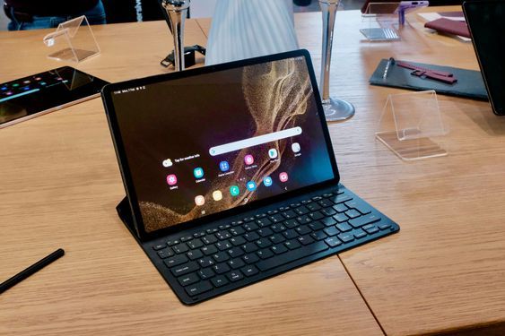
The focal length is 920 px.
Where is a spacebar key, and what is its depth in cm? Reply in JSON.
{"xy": [291, 256], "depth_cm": 102.8}
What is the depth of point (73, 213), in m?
1.106
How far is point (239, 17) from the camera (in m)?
1.324
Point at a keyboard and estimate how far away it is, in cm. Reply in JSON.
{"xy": [265, 242], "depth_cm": 104.8}
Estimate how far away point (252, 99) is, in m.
1.122
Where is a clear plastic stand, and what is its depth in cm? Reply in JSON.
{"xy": [413, 125], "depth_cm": 130.1}
